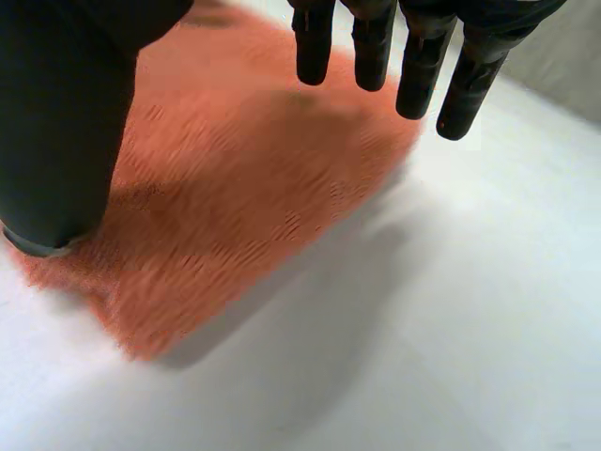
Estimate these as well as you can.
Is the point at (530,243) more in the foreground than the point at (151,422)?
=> No.
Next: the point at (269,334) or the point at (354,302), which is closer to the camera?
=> The point at (269,334).
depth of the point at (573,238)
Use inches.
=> 9.6 inches.
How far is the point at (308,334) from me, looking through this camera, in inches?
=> 5.6 inches.
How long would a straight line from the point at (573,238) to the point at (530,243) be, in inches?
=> 1.7 inches.
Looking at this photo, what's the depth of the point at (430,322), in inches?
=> 6.4 inches.
